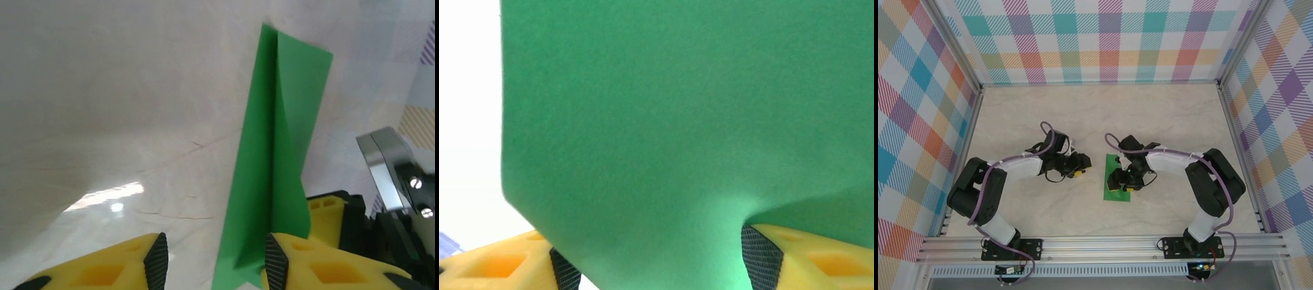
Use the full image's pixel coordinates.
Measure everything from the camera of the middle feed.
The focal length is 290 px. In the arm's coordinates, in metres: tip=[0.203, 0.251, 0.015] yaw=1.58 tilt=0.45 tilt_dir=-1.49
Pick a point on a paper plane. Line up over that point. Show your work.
Paper plane: pixel (680, 109)
Going straight down, the gripper lands at: (666, 235)
Gap right in the image ~ 0.003 m
Gap up in the image ~ 0.044 m
Image right, in the arm's axes = (cos(yaw), sin(yaw)) = (cos(1.58), sin(1.58)) = (-0.009, 1.000)
Image up, in the arm's axes = (-sin(yaw), cos(yaw)) = (-1.000, -0.009)
Move = gap right * image right + gap up * image up = 0.003 * (-0.009, 1.000) + 0.044 * (-1.000, -0.009) = (-0.044, 0.003) m
Goal = tip + move = (0.203, 0.251) + (-0.044, 0.003) = (0.159, 0.254) m
Distance to move = sqrt((-0.044)**2 + 0.003**2) = 0.044 m
Lined up to begin with (within 0.02 m)? 0.044 >= 0.02, so no
